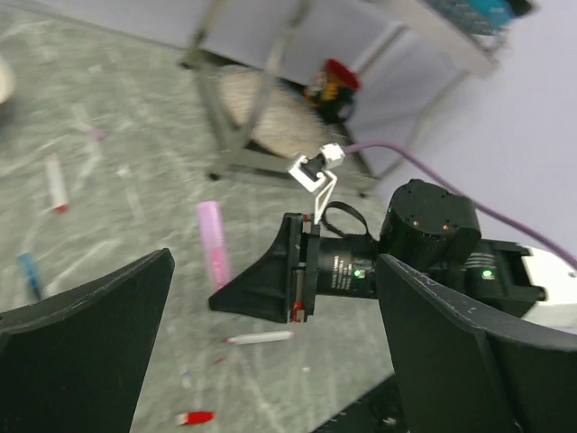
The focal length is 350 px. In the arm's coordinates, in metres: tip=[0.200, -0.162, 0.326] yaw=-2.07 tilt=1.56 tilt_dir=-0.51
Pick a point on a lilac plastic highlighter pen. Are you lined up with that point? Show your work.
Lilac plastic highlighter pen: pixel (217, 266)
Spot straight below the gripper: (99, 393)
Error right in the image ≈ 0.049 m
Error up in the image ≈ 0.102 m
Image right, in the arm's axes = (cos(yaw), sin(yaw)) = (cos(-2.07), sin(-2.07)) = (-0.479, -0.878)
Image up, in the arm's axes = (-sin(yaw), cos(yaw)) = (0.878, -0.479)
Move = error right · image right + error up · image up = 0.049 · (-0.479, -0.878) + 0.102 · (0.878, -0.479) = (0.066, -0.092) m
Target = tip + move = (0.200, -0.162) + (0.066, -0.092) = (0.266, -0.254) m
Length of the move = √(0.066² + (-0.092)²) = 0.113 m
Lined up (within 0.02 m)? 0.113 ≥ 0.02, so no
